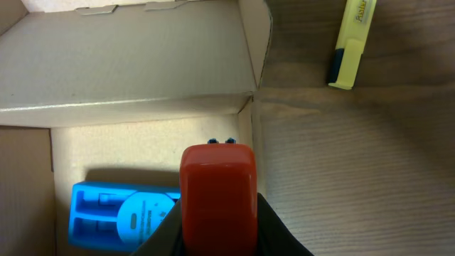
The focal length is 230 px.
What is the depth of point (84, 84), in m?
0.132
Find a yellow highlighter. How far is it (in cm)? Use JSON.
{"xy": [359, 11], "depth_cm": 21.0}
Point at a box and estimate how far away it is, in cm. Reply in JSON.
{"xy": [130, 78], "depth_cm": 13.3}
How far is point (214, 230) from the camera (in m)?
0.061
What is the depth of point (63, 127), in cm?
21.8
